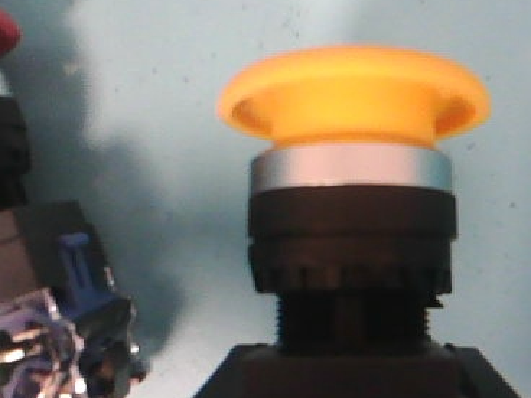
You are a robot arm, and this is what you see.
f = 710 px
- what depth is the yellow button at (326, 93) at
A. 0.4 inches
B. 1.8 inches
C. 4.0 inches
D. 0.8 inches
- C
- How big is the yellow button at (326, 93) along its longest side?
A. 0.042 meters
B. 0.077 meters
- A
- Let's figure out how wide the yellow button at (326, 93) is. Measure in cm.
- 1.3 centimeters
